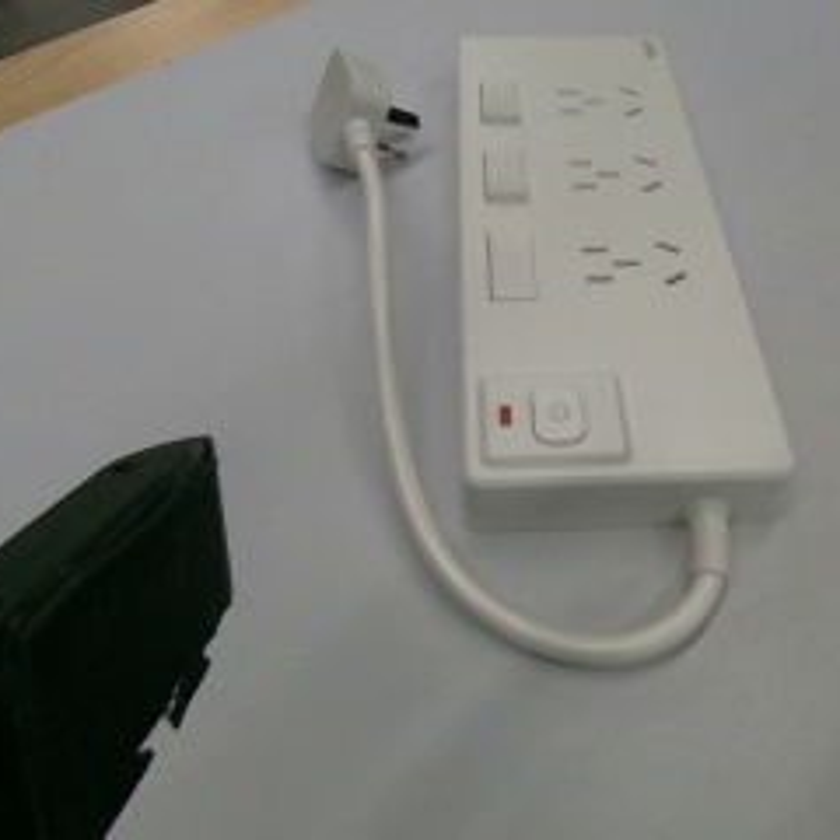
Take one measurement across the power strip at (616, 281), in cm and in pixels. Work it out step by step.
True size: about 8.3 cm
Edge pixels: (465, 284), (738, 280)
Apparent size = sqrt((738 - 465)^2 + (284 - 280)^2) = 273 px
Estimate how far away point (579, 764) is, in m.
0.175
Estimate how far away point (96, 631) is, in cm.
6.6
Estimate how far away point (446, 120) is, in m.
0.319
